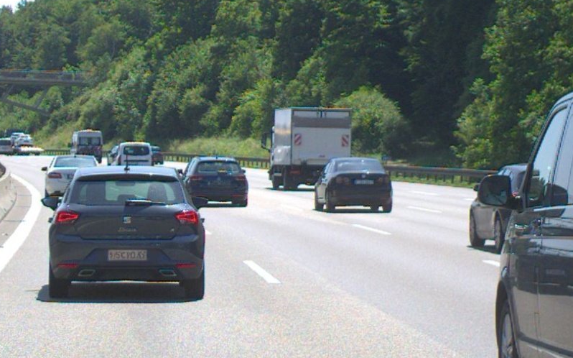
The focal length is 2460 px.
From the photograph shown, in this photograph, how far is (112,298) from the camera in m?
26.8

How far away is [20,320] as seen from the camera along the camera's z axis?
22989 mm

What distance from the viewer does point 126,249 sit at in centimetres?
2469

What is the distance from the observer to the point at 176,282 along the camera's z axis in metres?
24.9

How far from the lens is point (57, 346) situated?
789 inches

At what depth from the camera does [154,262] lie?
24.7m

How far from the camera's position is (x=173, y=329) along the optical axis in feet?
72.9
